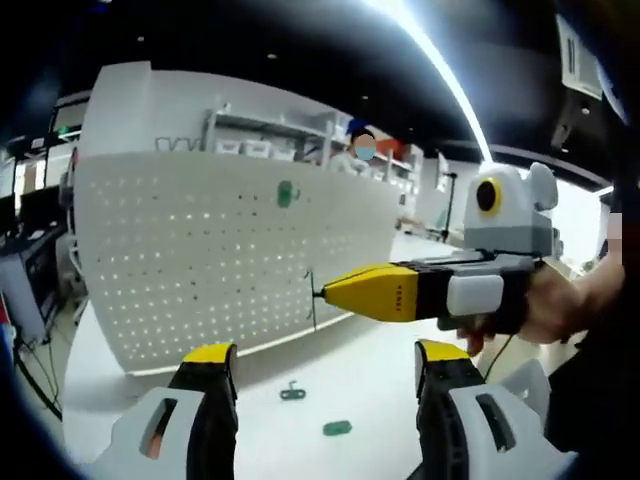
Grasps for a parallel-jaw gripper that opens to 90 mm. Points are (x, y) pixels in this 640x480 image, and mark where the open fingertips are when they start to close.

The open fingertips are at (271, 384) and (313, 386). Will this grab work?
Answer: No

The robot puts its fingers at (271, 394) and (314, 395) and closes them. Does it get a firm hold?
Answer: Yes

